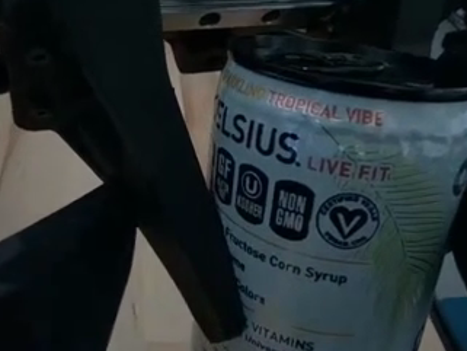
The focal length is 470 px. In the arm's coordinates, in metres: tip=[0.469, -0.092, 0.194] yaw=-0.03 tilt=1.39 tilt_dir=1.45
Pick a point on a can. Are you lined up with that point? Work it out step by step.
Can: pixel (336, 217)
Where the gripper would land if lowered vertically: (302, 203)
Error right in the image ~ -0.003 m
Error up in the image ~ -0.021 m
Image right, in the arm's axes = (cos(yaw), sin(yaw)) = (cos(-0.03), sin(-0.03)) = (1.000, -0.030)
Image up, in the arm's axes = (-sin(yaw), cos(yaw)) = (0.030, 1.000)
Move = error right * image right + error up * image up = -0.003 * (1.000, -0.030) + (-0.021) * (0.030, 1.000) = (-0.004, -0.021) m
Goal = tip + move = (0.469, -0.092) + (-0.004, -0.021) = (0.465, -0.113) m
Length of the move = sqrt((-0.004)**2 + (-0.021)**2) = 0.021 m
Lined up (within 0.02 m)? 0.021 >= 0.02, so no
